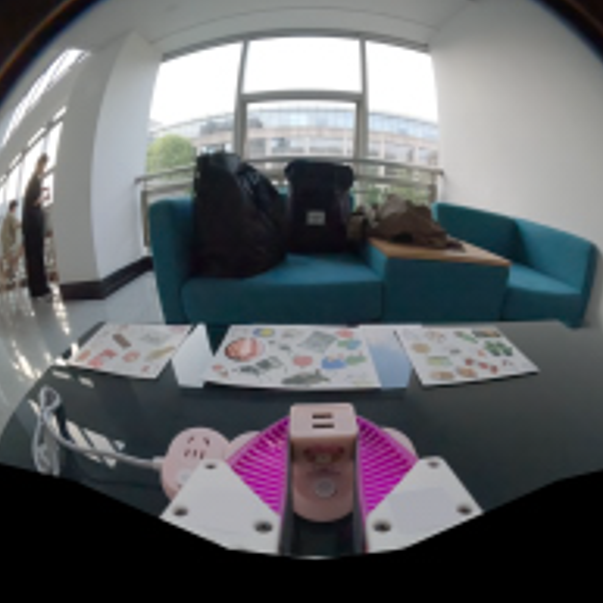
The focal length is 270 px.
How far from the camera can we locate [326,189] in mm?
1087

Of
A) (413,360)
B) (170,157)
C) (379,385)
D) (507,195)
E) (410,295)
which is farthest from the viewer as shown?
(170,157)

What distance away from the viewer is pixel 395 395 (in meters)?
0.278

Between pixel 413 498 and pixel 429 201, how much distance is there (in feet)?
9.922

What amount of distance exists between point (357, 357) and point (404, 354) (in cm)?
6.8

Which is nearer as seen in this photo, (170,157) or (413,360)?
(413,360)

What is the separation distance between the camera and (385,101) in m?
2.234

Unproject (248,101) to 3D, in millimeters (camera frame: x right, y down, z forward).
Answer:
(-613, -2192, 2343)

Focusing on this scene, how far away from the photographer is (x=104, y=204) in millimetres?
1950

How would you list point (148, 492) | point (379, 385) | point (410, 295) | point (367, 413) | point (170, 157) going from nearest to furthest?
point (148, 492) < point (367, 413) < point (379, 385) < point (410, 295) < point (170, 157)

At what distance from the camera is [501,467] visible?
0.525 ft

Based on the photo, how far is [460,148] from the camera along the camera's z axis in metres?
1.868

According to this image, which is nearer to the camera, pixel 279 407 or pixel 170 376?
pixel 279 407

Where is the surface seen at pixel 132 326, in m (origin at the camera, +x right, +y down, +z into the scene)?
(-0.316, 0.043, 0.438)

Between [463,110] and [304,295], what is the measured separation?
2.386 meters

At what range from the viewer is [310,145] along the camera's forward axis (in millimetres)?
2534

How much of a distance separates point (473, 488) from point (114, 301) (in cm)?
250.0

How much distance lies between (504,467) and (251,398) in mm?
272

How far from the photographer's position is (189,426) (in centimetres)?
23.5

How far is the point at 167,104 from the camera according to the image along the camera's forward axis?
2.301 m

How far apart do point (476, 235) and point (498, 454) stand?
1.470 m

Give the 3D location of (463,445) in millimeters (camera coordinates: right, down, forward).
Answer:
(152, 135, 197)

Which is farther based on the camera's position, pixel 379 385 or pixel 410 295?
pixel 410 295
